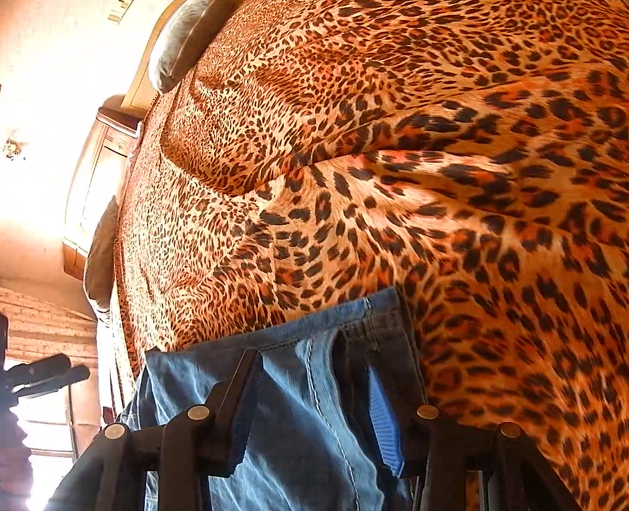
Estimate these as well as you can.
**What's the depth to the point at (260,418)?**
Looks like 0.155 meters.

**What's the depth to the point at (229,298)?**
Looks like 0.234 meters.

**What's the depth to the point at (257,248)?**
Looks like 0.214 meters.

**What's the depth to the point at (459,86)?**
Looks like 0.126 meters.

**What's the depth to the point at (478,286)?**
Looks like 0.104 meters.

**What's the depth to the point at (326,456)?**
Looks like 0.123 meters.

